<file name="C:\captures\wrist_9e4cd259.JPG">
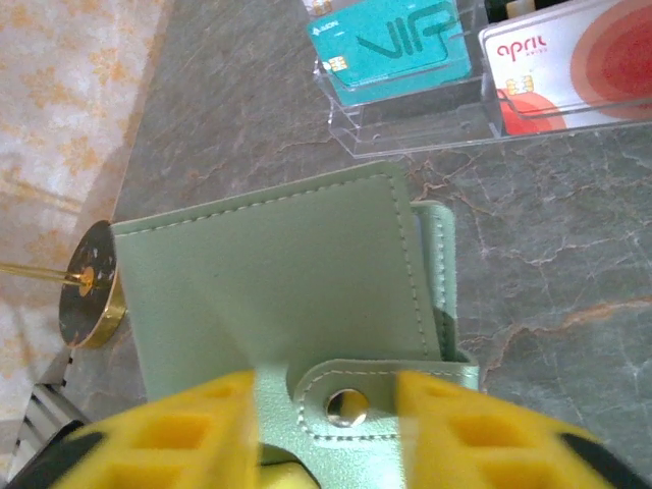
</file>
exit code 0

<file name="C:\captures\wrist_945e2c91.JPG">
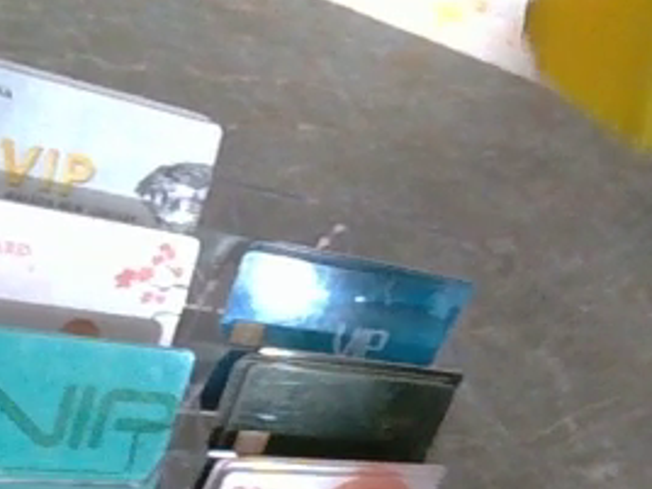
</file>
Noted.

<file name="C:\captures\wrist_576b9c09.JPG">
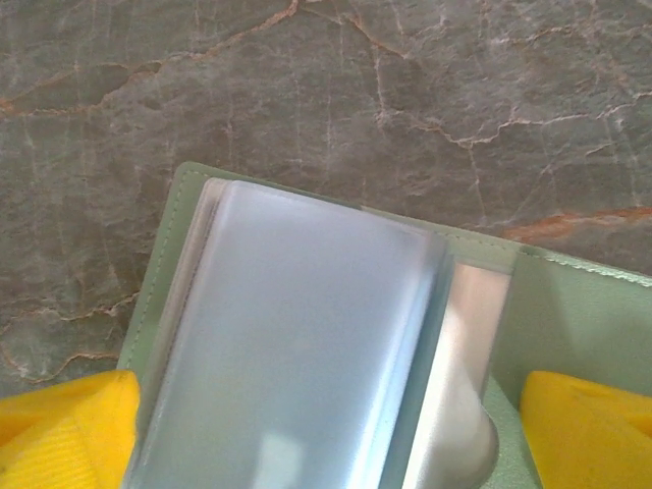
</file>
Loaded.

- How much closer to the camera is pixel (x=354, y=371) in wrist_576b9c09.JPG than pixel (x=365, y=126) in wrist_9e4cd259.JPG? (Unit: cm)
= 18.2
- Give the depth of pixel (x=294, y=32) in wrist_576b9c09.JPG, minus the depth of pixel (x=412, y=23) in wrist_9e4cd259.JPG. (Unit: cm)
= -7.0
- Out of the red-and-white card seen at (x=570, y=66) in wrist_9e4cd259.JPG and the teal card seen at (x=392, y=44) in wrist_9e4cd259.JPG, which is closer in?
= red-and-white card
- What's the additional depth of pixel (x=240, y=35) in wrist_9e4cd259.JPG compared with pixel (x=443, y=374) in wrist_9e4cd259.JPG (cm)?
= 33.9
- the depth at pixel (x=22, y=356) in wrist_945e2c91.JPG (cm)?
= 25.0
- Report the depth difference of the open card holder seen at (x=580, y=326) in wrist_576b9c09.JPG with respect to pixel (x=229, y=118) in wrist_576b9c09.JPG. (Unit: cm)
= -3.2
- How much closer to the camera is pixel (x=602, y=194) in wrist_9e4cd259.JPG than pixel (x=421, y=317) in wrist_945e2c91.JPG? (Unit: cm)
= 15.0
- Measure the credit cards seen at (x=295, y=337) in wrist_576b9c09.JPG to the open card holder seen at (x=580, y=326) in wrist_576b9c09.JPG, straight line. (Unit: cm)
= 7.3
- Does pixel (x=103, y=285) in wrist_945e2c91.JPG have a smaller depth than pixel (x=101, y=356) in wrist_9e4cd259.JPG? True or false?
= True.
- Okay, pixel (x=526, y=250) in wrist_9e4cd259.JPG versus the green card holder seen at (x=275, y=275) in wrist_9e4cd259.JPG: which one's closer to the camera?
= green card holder seen at (x=275, y=275) in wrist_9e4cd259.JPG
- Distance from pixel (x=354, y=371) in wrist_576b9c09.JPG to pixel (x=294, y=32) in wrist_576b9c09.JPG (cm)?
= 10.9
